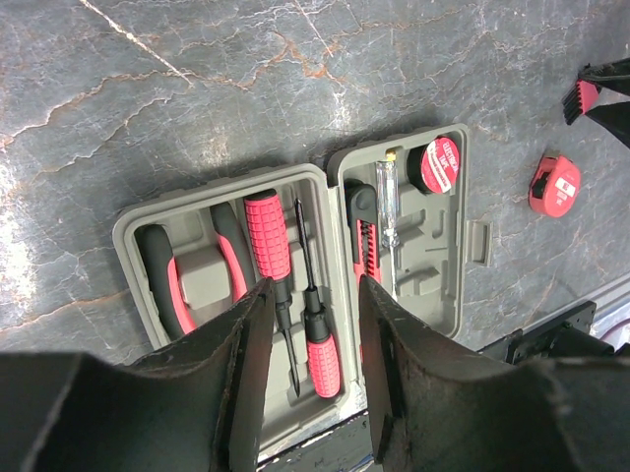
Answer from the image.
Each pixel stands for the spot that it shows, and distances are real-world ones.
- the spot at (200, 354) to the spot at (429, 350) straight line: 4.7 centimeters
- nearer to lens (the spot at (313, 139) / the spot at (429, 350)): the spot at (429, 350)
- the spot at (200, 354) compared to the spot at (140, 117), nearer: the spot at (200, 354)
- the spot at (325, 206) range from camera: 24.1 centimeters
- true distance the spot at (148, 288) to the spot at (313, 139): 13.4 centimeters
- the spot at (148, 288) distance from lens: 19.9 centimeters
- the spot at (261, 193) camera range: 22.3 centimeters
